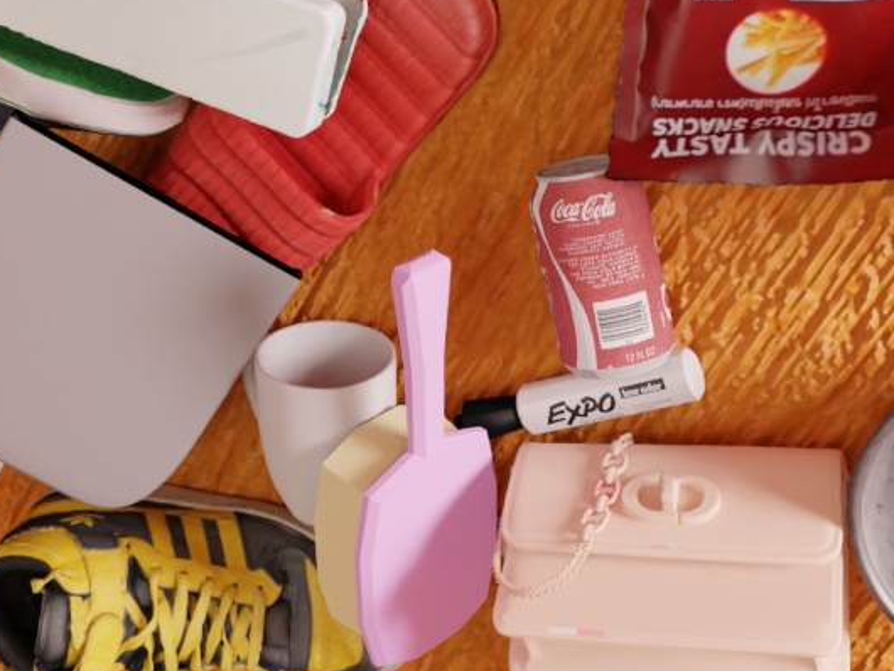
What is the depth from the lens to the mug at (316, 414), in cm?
80.7
